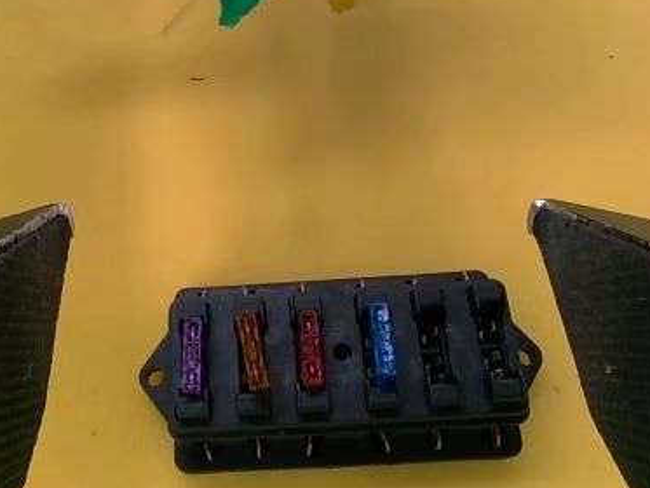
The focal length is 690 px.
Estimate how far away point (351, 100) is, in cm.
23.4
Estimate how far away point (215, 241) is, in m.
0.214
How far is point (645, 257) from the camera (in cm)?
7.6
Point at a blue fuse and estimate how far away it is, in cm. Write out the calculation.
Location: (379, 311)
Opposite edges: (379, 301), (387, 388)
Span in the image = √((387 - 379)² + (388 - 301)²) = 87 px
Actual span ≈ 2.0 cm
Distance from the camera = focal length · actual span / span in the image = 690 · 2.0 / 87 = 15.9 cm
